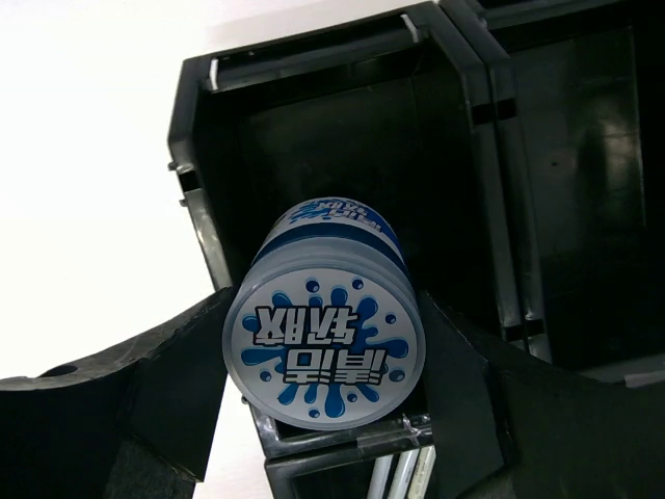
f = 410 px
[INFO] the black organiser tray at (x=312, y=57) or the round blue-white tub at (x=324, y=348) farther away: black organiser tray
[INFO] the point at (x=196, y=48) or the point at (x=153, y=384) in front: point at (x=153, y=384)
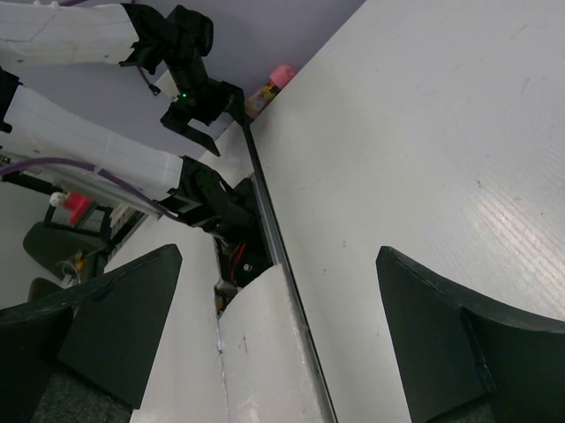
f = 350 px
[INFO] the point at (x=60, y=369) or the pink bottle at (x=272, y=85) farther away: pink bottle at (x=272, y=85)
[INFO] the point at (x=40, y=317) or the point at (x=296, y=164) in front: point at (x=40, y=317)
